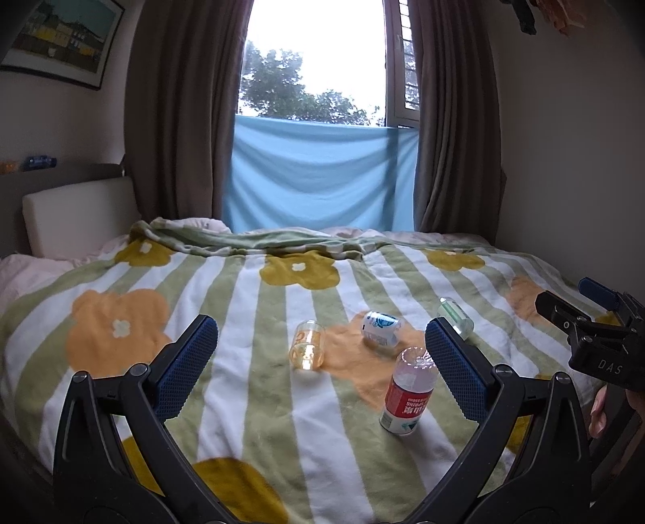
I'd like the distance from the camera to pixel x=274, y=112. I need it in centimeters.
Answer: 119
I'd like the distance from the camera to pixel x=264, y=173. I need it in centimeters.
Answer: 124
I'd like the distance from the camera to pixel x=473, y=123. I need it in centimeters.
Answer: 112
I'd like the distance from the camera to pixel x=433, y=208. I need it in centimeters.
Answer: 125
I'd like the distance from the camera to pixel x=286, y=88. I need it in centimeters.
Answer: 115
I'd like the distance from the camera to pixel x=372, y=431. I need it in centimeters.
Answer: 27
